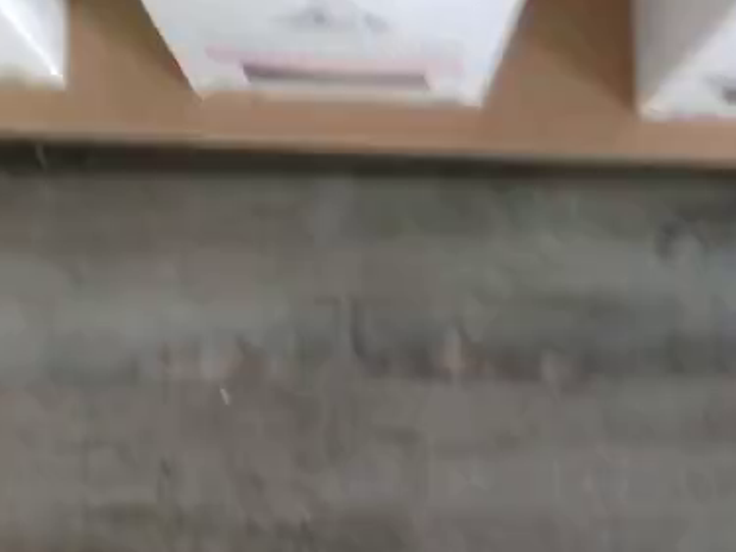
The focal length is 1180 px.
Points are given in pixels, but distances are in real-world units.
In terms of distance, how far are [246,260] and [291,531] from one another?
124 millimetres

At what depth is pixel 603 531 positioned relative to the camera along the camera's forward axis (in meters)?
0.541

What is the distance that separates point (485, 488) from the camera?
54.3 centimetres

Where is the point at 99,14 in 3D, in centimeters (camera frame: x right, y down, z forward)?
(-10.9, -10.6, 49.5)

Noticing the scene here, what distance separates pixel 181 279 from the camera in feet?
1.824

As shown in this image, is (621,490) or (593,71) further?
(621,490)

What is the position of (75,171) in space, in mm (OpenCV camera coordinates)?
(-134, -48, 561)

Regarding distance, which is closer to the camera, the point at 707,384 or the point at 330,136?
the point at 330,136

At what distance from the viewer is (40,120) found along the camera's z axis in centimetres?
49.2

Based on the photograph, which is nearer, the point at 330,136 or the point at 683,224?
the point at 330,136

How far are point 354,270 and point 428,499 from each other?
0.111 meters

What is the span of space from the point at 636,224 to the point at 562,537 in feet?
0.496

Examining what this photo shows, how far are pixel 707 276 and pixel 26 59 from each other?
318 mm

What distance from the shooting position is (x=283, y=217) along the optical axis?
0.561 m

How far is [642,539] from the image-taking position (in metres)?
0.541

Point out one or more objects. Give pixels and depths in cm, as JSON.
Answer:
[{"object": "pinkish strip", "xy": [322, 65], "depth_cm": 43.5}]

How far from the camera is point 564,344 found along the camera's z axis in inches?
21.78

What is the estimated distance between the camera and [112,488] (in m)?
0.543
